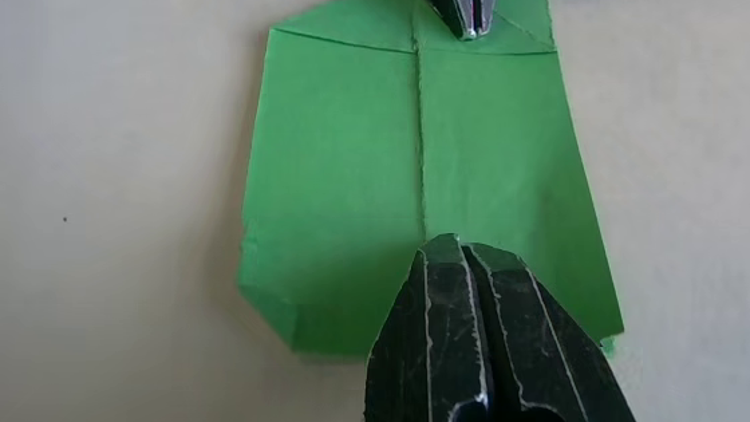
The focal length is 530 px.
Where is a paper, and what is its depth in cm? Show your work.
Location: (399, 135)
Endpoints: (246, 187), (568, 116)
Apparent span = sqrt((568 - 246)**2 + (187 - 116)**2) = 330 px
Physical span ~ 7.4 cm
Distance from the camera = focal length * physical span / apparent span = 530 * 7.4 / 330 = 11.9 cm
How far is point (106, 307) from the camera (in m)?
0.097
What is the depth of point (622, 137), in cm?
12.2
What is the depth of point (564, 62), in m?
0.130
